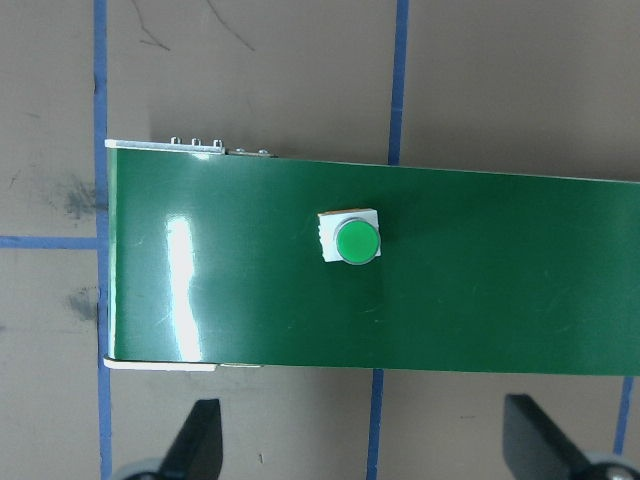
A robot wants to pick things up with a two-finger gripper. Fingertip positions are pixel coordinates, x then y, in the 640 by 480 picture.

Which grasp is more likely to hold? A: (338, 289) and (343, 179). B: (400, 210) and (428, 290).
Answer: A

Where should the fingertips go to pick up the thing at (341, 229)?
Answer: [[305, 239], [389, 229]]

